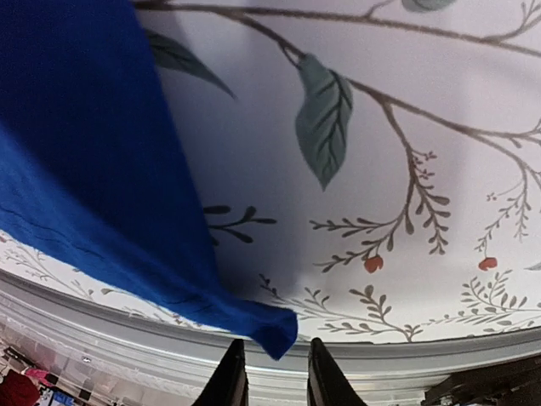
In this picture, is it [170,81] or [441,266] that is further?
[441,266]

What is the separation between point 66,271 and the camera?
114 millimetres

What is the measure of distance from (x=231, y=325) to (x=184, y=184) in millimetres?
57

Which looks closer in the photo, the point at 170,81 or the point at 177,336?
the point at 170,81

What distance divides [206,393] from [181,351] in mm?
105

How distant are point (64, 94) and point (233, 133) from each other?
40 mm

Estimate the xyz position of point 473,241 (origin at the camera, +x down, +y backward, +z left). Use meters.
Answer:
(0.012, -0.073, -0.062)

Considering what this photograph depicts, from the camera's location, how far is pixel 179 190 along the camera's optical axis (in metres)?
0.068

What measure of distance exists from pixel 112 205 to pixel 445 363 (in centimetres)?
19.2

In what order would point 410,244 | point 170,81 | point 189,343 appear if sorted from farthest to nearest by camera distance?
point 189,343 > point 410,244 > point 170,81

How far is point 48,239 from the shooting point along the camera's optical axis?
87 mm

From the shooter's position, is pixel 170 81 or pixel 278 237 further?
pixel 278 237

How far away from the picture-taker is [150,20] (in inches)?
1.85

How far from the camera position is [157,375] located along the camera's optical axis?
203mm

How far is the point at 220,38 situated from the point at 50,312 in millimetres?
225

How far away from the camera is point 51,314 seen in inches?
6.48

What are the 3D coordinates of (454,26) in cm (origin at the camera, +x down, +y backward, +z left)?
(-3.4, -4.1, -3.5)

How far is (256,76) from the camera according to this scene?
0.053m

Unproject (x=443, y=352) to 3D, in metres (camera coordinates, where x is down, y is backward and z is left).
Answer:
(0.086, -0.131, -0.099)

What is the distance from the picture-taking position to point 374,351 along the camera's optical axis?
0.450 ft

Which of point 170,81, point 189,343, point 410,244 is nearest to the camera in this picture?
point 170,81

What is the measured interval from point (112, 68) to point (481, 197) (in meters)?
0.095

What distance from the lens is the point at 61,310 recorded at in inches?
6.35
